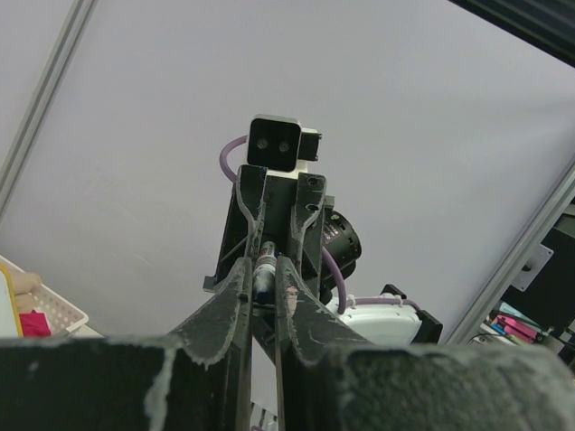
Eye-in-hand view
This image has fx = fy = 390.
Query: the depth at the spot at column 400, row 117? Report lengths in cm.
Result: In camera coordinates, the spot at column 400, row 117 has a depth of 79.0 cm.
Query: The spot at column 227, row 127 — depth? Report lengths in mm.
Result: From the viewpoint of this photo, the spot at column 227, row 127 is 816 mm away.
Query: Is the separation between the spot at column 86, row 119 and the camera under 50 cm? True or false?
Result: False.
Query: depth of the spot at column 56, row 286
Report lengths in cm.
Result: From where the picture was taken, the spot at column 56, row 286 is about 88.6 cm away.
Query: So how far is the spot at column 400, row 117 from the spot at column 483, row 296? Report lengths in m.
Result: The distance of the spot at column 400, row 117 from the spot at column 483, row 296 is about 0.400 m.
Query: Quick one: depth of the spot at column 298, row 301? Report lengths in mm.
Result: In camera coordinates, the spot at column 298, row 301 has a depth of 98 mm.
